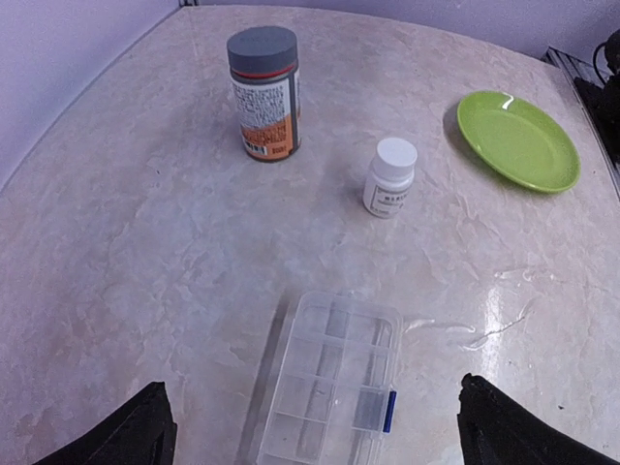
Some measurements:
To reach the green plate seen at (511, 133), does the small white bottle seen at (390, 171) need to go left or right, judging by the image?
Right
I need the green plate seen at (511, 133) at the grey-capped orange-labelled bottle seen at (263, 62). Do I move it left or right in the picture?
Left
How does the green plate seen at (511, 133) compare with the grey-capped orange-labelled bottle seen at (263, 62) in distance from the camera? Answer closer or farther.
Farther
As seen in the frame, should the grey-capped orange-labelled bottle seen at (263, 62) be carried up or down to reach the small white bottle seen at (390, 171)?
Down
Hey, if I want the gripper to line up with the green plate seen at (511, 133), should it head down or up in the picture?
Up
